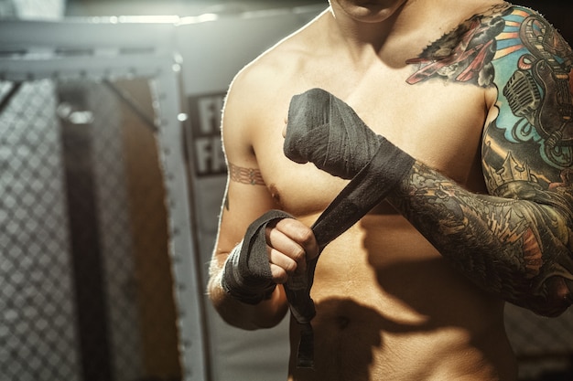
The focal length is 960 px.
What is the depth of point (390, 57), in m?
1.520
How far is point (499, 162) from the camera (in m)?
1.383
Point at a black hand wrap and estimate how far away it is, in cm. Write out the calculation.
Position in the image: (344, 160)
Edge pixels: (311, 365), (347, 105)
Apparent size = √((347 - 311)² + (365 - 105)²) = 262 px
Actual size ≈ 37.0 cm
Depth = focal length × actual size / apparent size = 960 × 37.0 / 262 = 135.6 cm
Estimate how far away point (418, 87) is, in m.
1.473
